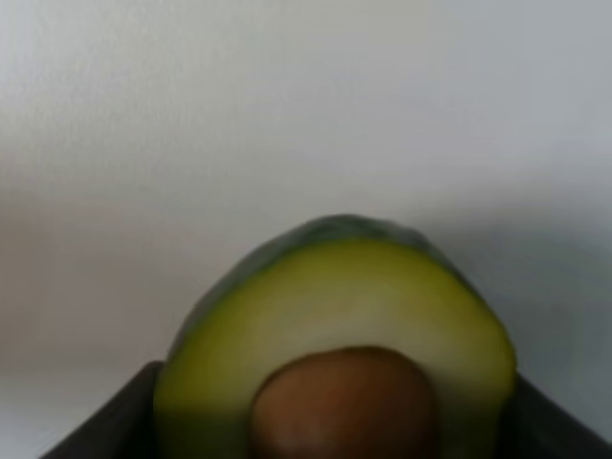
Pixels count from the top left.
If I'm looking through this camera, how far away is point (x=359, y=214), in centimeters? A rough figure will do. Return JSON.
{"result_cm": 12}
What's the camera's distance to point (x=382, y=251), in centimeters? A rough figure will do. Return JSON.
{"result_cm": 9}
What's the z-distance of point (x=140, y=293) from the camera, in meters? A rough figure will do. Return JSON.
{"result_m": 0.14}
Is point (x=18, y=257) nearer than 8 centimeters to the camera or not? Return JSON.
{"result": false}
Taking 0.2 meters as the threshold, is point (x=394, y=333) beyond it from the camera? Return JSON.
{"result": false}
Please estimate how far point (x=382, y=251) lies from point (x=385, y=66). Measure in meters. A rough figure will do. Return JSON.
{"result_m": 0.04}
